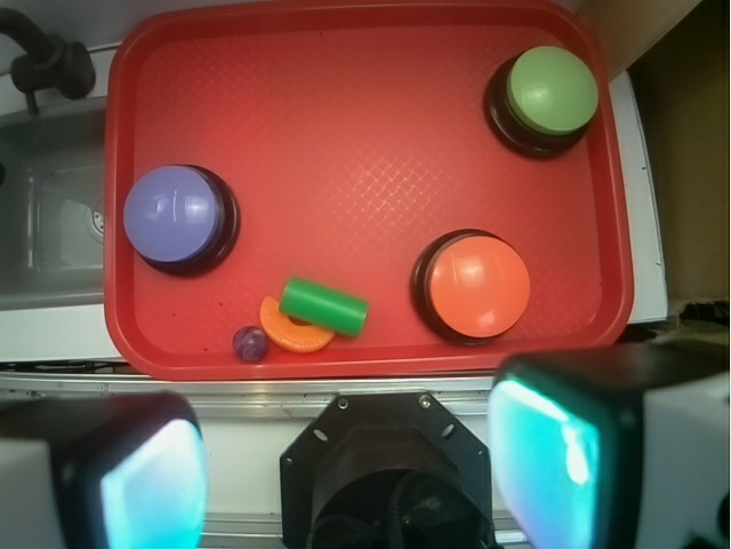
**Question:** does the camera sit more than 60cm from the small purple ball near (249, 342)
(yes/no)
**Answer:** No

**Question:** How far does the red tray near (343, 138) lie from the point of view of this shot?
**Answer:** ~31.8cm

**Question:** how far apart the larger blue-purple dome button near (178, 216) and the small purple ball near (249, 342)
**Answer:** ~10.9cm

**Question:** From where this photo was taken, how far away is the larger blue-purple dome button near (178, 216)?
**Answer:** ~27.9cm

**Question:** How far back from the lens is the orange crescent near (295, 331)?
**Answer:** ~29.7cm

**Question:** What's the as-the-crow-flies distance from the red tray near (343, 138) to the orange dome button near (474, 286)?
**Answer:** ~16.3cm

